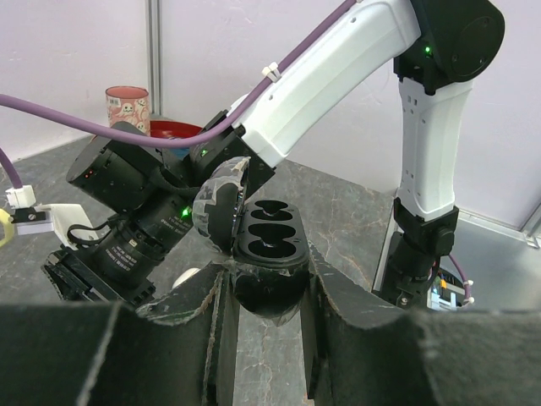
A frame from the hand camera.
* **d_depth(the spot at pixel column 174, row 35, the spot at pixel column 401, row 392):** 33 inches.
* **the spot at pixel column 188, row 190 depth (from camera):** 12 inches.
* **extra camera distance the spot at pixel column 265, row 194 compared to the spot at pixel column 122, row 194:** 16 inches.
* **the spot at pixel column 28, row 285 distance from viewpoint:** 17 inches.
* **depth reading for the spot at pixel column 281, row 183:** 29 inches.
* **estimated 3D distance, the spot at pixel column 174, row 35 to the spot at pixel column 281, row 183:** 20 inches.
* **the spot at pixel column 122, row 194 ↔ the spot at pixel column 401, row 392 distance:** 11 inches.
